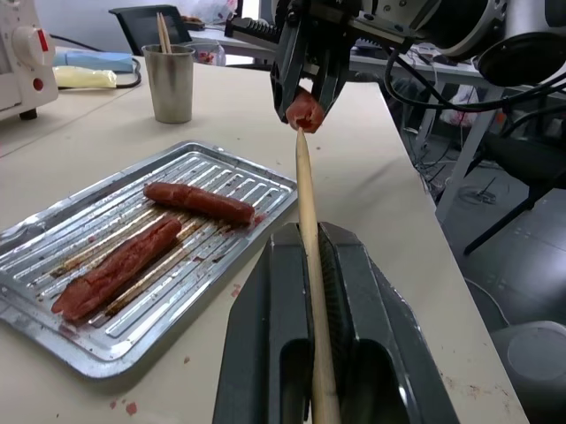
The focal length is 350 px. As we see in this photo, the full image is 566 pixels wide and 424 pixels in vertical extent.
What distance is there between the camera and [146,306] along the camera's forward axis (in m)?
0.209

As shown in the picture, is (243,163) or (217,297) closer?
(217,297)

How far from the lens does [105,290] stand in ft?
0.665

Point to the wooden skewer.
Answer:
(311,264)

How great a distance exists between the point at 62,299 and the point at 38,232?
0.292ft

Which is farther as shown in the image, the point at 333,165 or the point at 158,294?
the point at 333,165

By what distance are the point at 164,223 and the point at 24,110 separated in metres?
0.306

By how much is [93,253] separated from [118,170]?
5.32 inches

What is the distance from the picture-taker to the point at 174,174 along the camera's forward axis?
34.4 centimetres

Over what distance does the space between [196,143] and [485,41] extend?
11.62 inches

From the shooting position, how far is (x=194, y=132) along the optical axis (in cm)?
46.1

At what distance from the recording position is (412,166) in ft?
1.417

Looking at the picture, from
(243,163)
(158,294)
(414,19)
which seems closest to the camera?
(158,294)

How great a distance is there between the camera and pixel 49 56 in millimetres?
412

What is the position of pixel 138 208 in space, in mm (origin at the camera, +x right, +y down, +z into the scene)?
(-121, -4, 291)

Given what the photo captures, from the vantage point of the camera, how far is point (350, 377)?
62 mm

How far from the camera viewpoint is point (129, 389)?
170mm

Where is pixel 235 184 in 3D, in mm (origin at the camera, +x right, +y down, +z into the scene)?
(-46, -29, 339)
